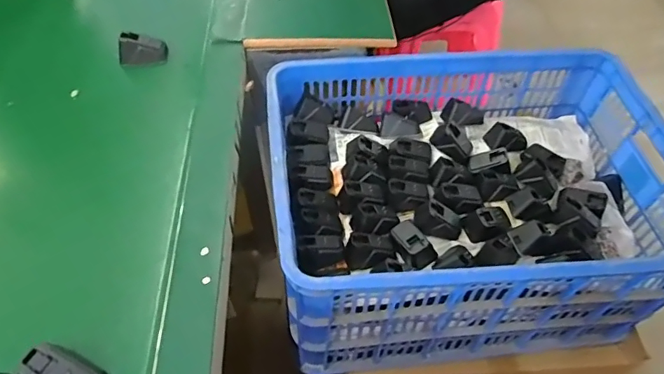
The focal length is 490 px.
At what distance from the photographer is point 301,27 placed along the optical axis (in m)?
0.830

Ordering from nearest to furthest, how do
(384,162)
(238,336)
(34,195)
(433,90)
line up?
(384,162) → (433,90) → (34,195) → (238,336)

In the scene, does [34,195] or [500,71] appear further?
[34,195]

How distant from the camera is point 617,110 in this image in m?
0.811

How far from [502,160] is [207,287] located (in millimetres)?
488

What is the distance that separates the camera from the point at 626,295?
26.47 inches

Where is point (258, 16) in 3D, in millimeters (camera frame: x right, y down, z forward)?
(-127, -295, 843)

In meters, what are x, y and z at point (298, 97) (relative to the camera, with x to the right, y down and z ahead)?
(-0.056, -0.151, 0.822)

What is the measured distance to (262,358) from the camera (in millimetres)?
1217

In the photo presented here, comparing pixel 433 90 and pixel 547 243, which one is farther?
pixel 433 90

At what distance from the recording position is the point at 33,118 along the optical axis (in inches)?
36.32

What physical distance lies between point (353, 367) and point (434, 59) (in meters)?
0.515

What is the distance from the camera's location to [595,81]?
0.829 m

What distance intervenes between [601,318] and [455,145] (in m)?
0.348

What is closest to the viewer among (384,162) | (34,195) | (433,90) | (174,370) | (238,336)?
(174,370)

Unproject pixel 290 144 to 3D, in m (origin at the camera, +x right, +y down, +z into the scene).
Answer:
(-0.065, -0.067, 0.766)

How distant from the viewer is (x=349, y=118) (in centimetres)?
81.9

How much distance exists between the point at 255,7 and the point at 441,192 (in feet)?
1.508

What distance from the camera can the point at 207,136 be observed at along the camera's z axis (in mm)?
593

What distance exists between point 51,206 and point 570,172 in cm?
96.3

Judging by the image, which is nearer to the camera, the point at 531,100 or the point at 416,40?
the point at 531,100

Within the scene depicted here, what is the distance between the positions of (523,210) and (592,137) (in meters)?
0.276

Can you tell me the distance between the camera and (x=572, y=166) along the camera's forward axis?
0.811 m
